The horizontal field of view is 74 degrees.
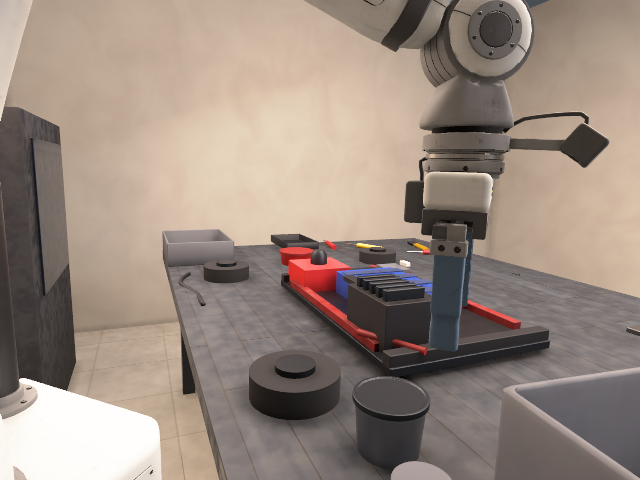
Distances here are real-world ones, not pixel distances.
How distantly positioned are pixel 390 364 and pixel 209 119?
2.65 meters

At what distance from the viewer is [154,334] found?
2961mm

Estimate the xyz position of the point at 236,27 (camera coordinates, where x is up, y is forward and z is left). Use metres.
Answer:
(1.511, 3.038, 0.594)

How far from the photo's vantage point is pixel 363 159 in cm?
359.1

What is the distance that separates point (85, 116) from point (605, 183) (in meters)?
3.70

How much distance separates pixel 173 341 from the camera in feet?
9.36

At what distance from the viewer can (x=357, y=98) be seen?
3.48 metres

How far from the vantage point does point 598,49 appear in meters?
3.20

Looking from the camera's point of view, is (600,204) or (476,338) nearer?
(476,338)

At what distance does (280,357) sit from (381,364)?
8.40 inches

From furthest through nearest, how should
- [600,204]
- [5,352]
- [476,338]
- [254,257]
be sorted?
[600,204]
[254,257]
[476,338]
[5,352]

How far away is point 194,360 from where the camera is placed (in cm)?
93.0

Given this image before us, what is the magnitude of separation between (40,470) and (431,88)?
385.7 cm

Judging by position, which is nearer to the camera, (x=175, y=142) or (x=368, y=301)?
(x=368, y=301)

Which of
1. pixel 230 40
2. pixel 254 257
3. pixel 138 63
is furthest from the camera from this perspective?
pixel 230 40

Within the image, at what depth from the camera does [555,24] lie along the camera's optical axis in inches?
138.64

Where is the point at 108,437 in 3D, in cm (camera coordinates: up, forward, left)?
(-23.2, 50.2, 24.9)

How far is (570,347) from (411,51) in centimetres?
315.6

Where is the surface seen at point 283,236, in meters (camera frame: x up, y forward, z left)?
(0.020, 2.487, 0.212)

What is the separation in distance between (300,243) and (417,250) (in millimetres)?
635

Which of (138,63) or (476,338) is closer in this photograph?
(476,338)

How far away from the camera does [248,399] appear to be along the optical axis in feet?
2.56

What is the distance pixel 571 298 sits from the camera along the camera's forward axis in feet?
4.84
